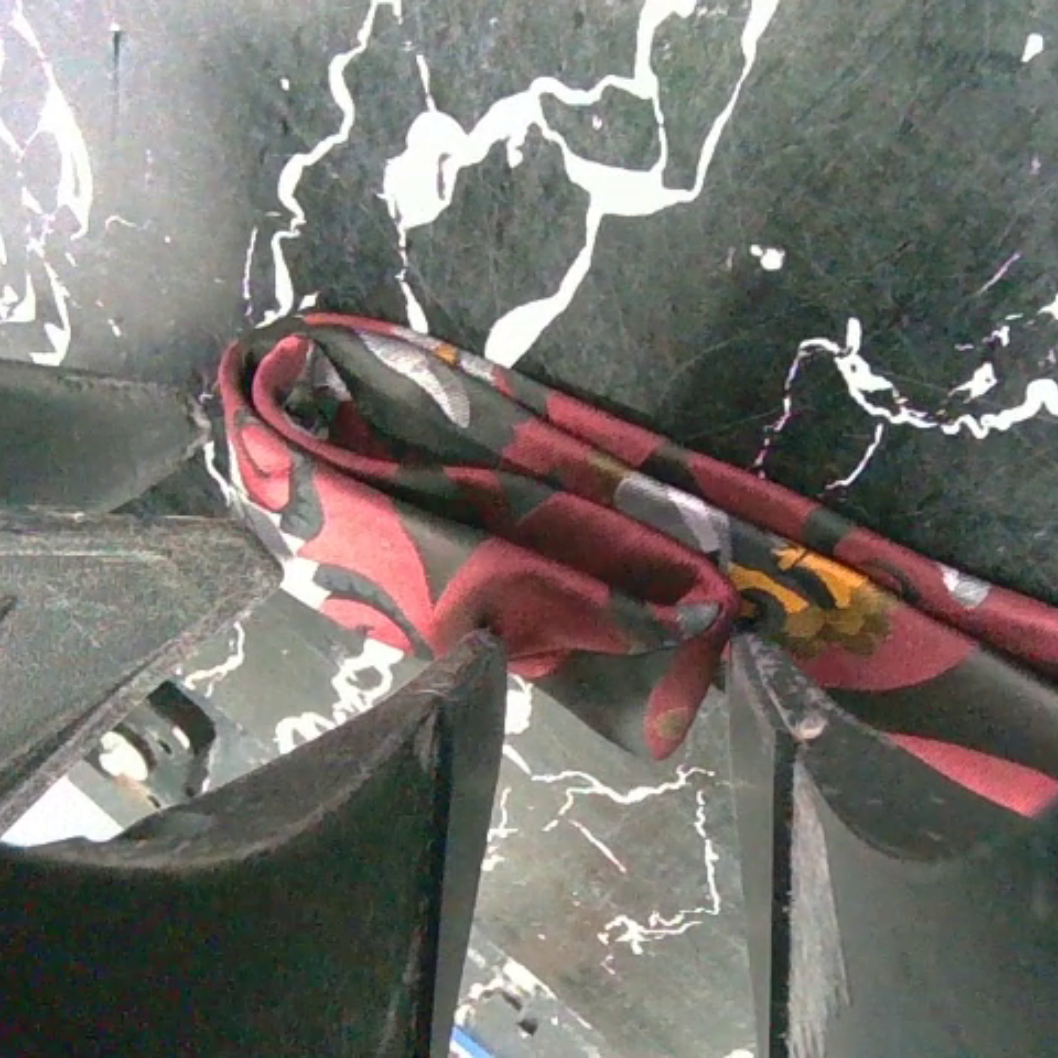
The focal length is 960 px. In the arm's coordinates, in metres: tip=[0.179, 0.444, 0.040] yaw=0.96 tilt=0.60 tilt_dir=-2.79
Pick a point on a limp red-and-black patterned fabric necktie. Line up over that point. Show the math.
Limp red-and-black patterned fabric necktie: at (468, 501)
Going straight down, the gripper lands at: (610, 651)
Error right in the picture ~ -0.023 m
Error up in the picture ~ 0.022 m
Picture right, in the arm's axes = (cos(yaw), sin(yaw)) = (cos(0.96), sin(0.96)) = (0.574, 0.819)
Picture up, in the arm's axes = (-sin(yaw), cos(yaw)) = (-0.819, 0.574)
Move = error right * picture right + error up * picture up = -0.023 * (0.574, 0.819) + 0.022 * (-0.819, 0.574) = (-0.031, -0.006) m
Target = tip + move = (0.179, 0.444) + (-0.031, -0.006) = (0.148, 0.438) m
Length of the move = sqrt((-0.031)**2 + (-0.006)**2) = 0.032 m
Lined up before moving (within 0.02 m)? 0.032 >= 0.02, so no
